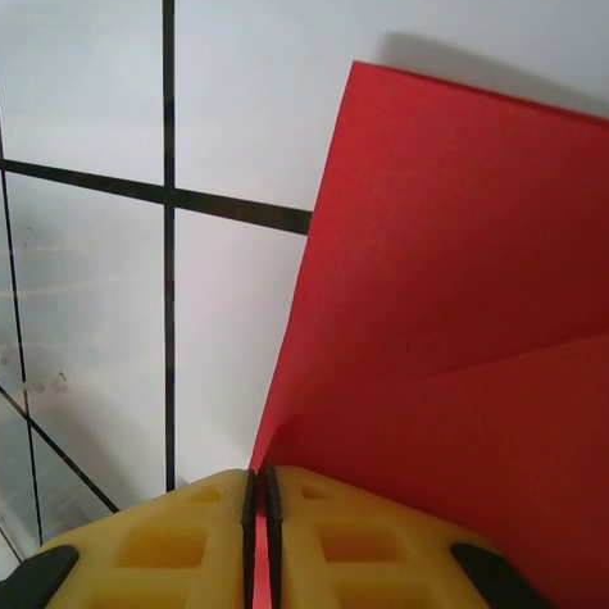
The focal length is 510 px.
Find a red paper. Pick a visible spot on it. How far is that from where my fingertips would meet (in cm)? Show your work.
Where the fingertips would meet: pixel (263, 493), depth ≈ 9.3 cm
Red paper: pixel (471, 368), depth ≈ 6.3 cm
Ahead = object depth − fingertip depth = 6.3 − 9.3 = -3.0 cm
Right of the fingertips ≈ 2.5 cm
Down from the fingertips ≈ -2.7 cm
Straight-line distance = √(ahead² + right² + down²) = √((-3.0)² + 2.5² + (-2.7)²) = 4.7 cm
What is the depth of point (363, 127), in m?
0.068
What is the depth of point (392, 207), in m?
0.067
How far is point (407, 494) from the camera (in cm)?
7.3
